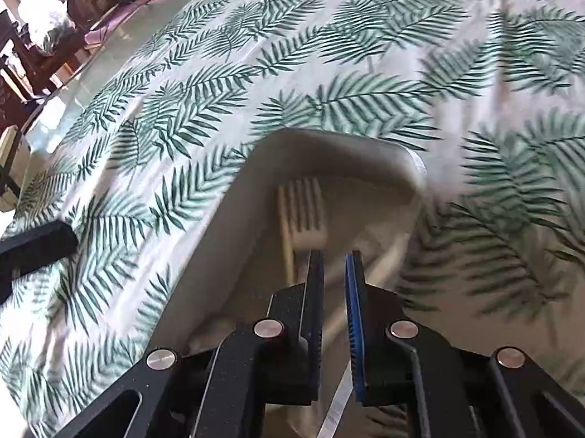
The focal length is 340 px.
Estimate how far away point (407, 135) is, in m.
0.28
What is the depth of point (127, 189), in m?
0.33
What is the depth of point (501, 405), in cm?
5.3
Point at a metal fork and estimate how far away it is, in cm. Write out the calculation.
Location: (301, 207)
Edges: (281, 232), (326, 228)
Apparent size = √((326 − 281)² + (232 − 228)²) = 45 px
Actual size ≈ 3.4 cm
Depth = focal length × actual size / apparent size = 340 × 3.4 / 45 = 25.7 cm
